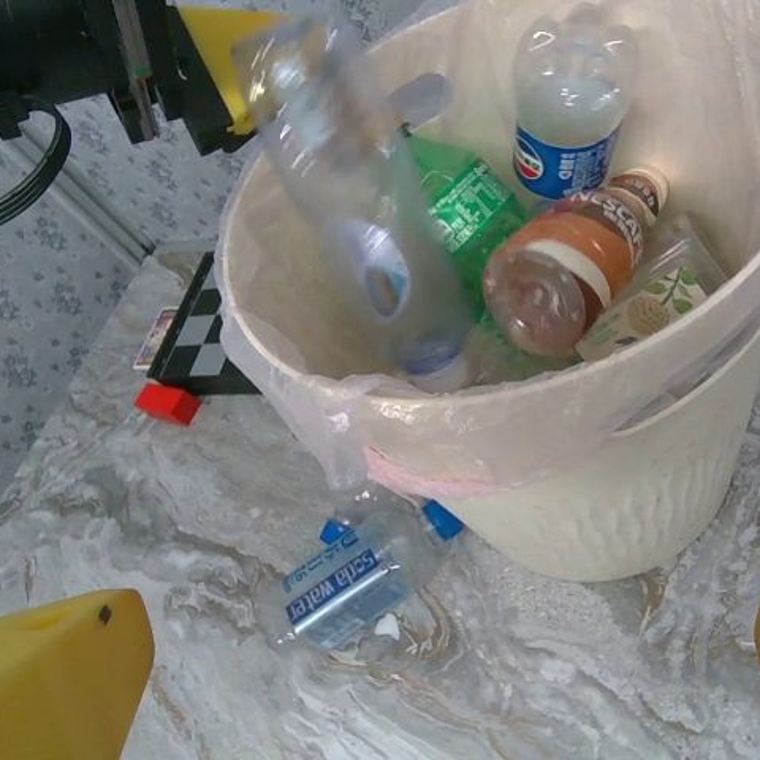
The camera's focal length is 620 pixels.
Q: Which direction should the gripper move sideways to give the green bottle a wide berth?
A: left
Q: Relative to the green bottle seen at (474,209), where is the bin seen at (588,497) along the camera's left/right, up/down and forward/back axes? Measure in cm.
A: 4.9 to the right / 14.9 down / 6.6 back
